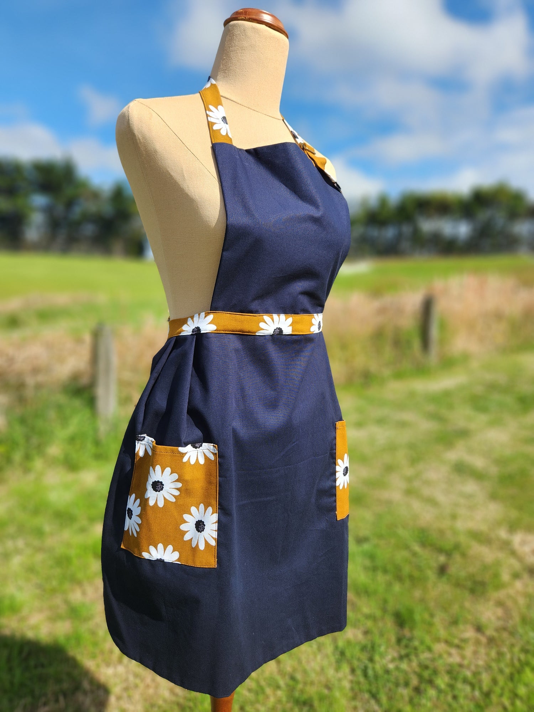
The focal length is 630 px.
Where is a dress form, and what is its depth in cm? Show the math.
Position in the image: (190, 160)
Opposite edges: (169, 314), (255, 10)
Span in the image = sqrt((255 - 169)**2 + (314 - 10)**2) = 316 px
Real span ~ 51.9 cm
Distance from the camera = focal length * real span / span in the image = 630 * 51.9 / 316 = 103.5 cm
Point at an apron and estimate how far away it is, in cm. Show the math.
Position in the image: (238, 441)
Opposite edges: (200, 689), (289, 129)
Span in the image = sqrt((289 - 200)**2 + (689 - 129)**2) = 567 px
Real span ~ 92.6 cm
Distance from the camera = focal length * real span / span in the image = 630 * 92.6 / 567 = 102.9 cm
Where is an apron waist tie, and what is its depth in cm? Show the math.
Position in the image: (245, 324)
Opposite edges: (168, 325), (321, 322)
Span in the image = sqrt((321 - 168)**2 + (325 - 322)**2) = 153 px
Real span ~ 25.1 cm
Distance from the camera = focal length * real span / span in the image = 630 * 25.1 / 153 = 103.4 cm
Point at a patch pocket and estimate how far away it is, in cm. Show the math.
Position in the image: (173, 503)
Opposite edges: (172, 448), (176, 563)
Span in the image = sqrt((176 - 172)**2 + (563 - 448)**2) = 115 px
Real span ~ 18.2 cm
Distance from the camera = focal length * real span / span in the image = 630 * 18.2 / 115 = 99.7 cm
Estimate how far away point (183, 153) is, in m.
1.004
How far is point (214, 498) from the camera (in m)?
0.994
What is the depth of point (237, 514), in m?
1.028
